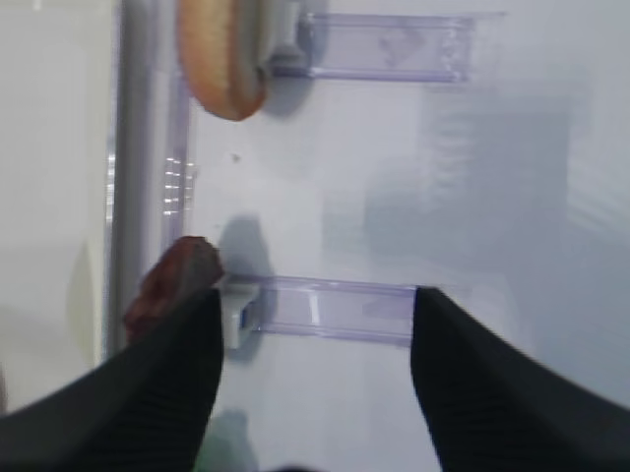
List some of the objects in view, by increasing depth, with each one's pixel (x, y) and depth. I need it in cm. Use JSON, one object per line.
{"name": "dark red object", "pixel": [191, 265], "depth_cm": 22.1}
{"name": "clear plastic tray", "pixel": [435, 49], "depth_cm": 25.7}

